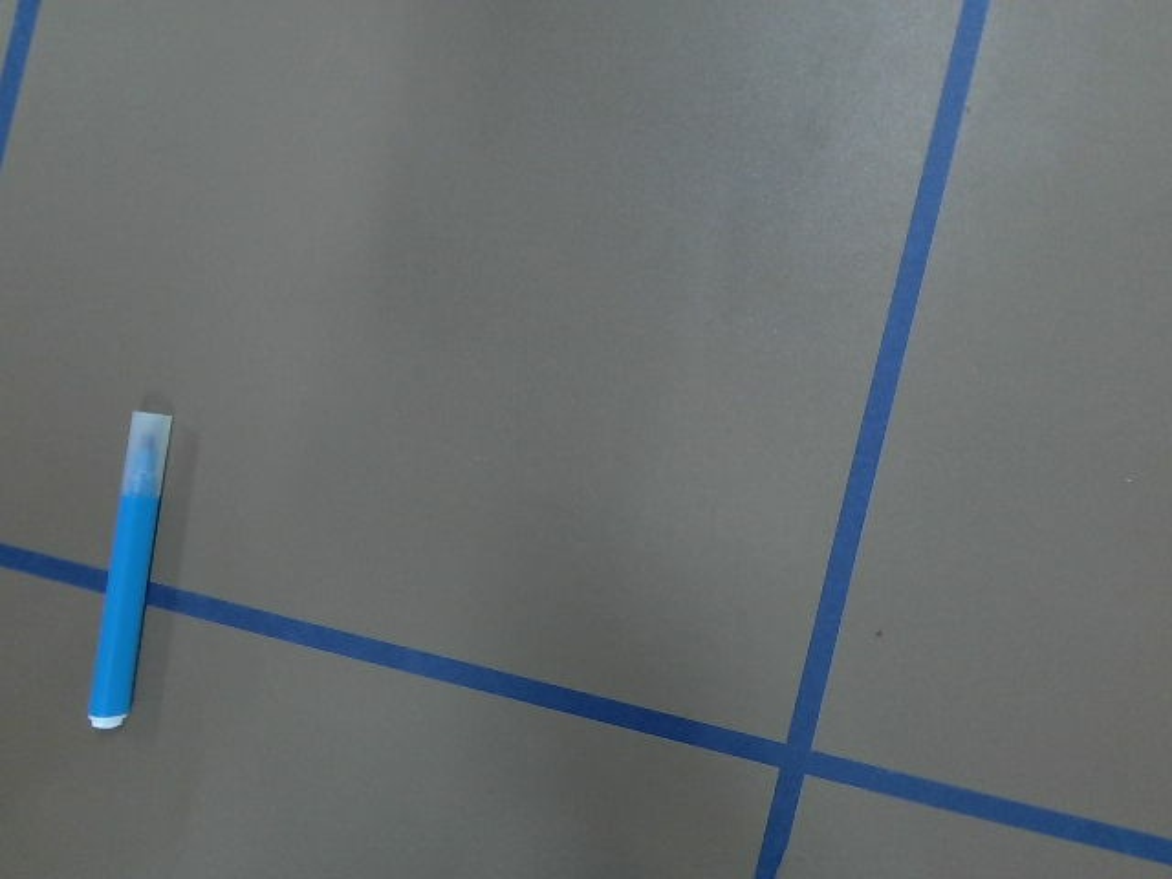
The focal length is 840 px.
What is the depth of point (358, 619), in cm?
35.5
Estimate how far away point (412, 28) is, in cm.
36.2
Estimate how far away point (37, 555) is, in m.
0.366
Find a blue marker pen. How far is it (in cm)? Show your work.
Location: (116, 663)
Edges: (106, 727), (151, 413)
Size in the image = sqrt((151 - 106)**2 + (727 - 413)**2) = 317 px
Actual size ~ 13.2 cm
Distance = focal length * actual size / size in the image = 840 * 13.2 / 317 = 35.0 cm
